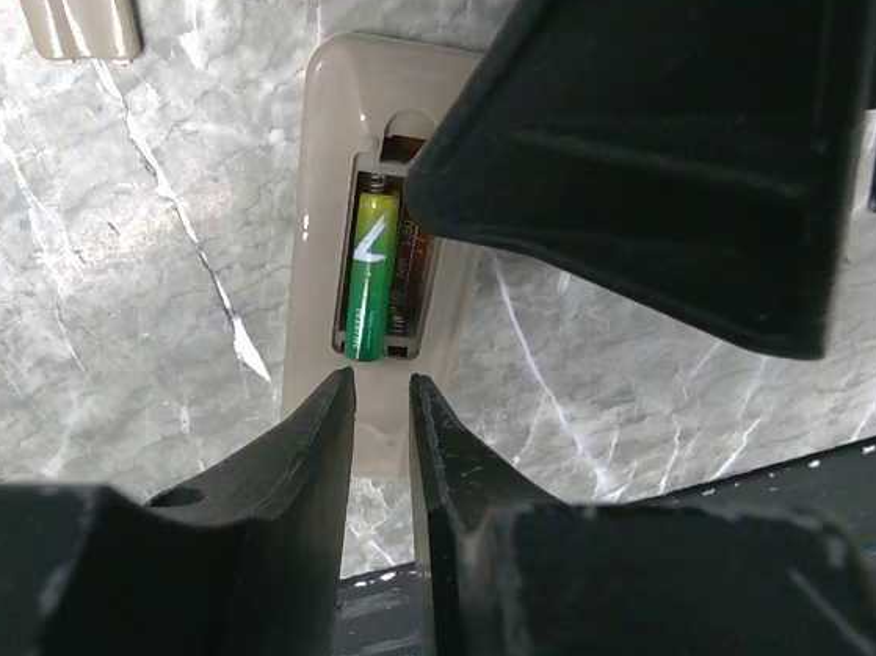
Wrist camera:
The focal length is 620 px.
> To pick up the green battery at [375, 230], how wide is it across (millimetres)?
Approx. 10 mm
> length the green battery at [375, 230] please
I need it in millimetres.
Approx. 45 mm
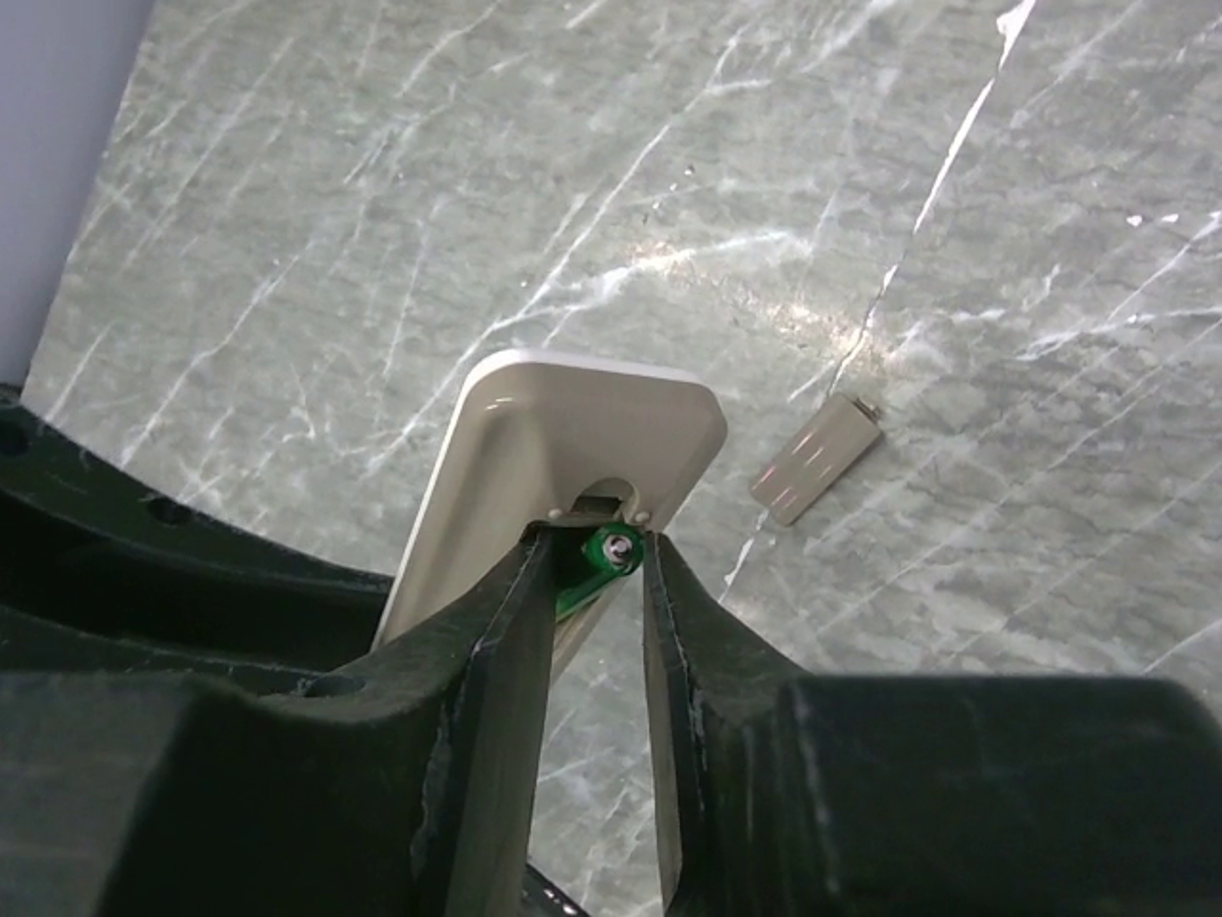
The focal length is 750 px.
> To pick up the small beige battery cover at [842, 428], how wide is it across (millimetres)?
Approx. 24 mm
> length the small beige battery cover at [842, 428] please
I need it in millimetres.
Approx. 57 mm
